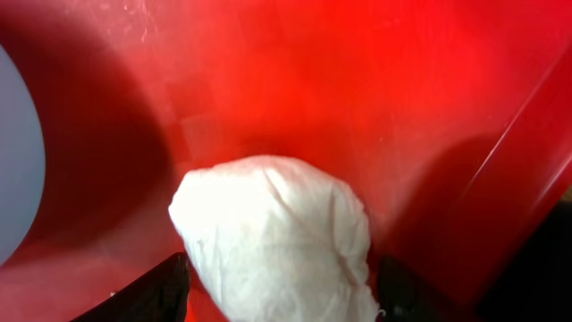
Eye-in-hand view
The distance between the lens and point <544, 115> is 3.5 in.
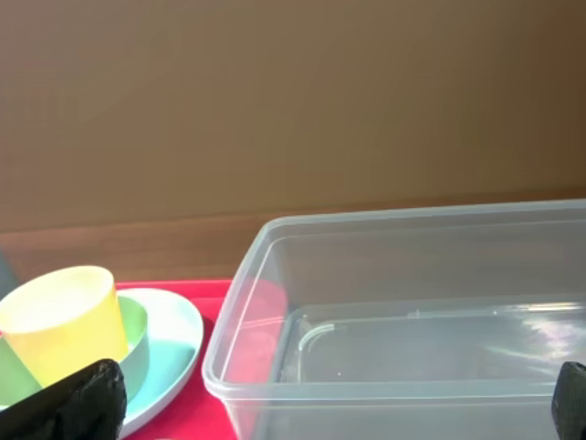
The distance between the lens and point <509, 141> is 21.8 in.
